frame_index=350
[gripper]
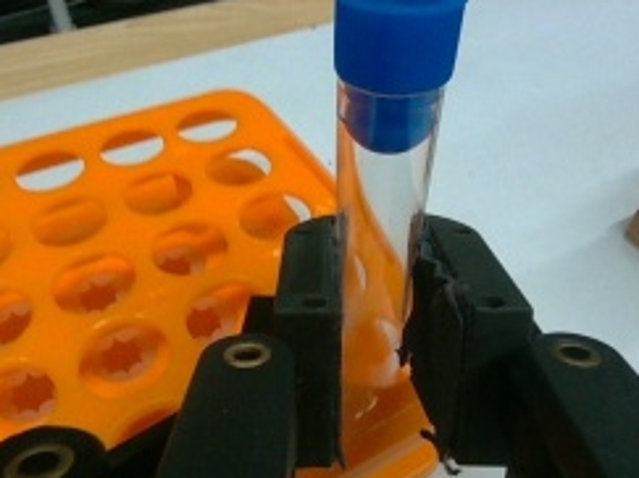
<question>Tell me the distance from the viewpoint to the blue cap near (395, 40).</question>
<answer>6 cm.</answer>
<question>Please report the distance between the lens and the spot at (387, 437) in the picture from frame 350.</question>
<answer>10 cm.</answer>
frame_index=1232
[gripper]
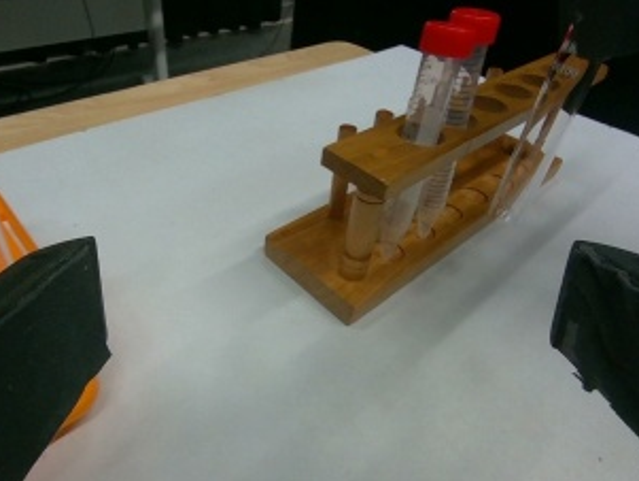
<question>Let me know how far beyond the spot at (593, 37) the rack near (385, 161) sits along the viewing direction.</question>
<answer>4 cm.</answer>
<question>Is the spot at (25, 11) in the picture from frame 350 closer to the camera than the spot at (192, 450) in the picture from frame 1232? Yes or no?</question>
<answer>No.</answer>
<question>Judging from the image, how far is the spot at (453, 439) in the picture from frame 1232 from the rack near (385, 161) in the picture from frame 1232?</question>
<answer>12 cm.</answer>
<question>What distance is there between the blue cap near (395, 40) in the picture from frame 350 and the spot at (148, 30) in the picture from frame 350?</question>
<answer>34 cm.</answer>
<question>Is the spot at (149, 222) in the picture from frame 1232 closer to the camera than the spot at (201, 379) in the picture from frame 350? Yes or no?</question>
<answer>No.</answer>
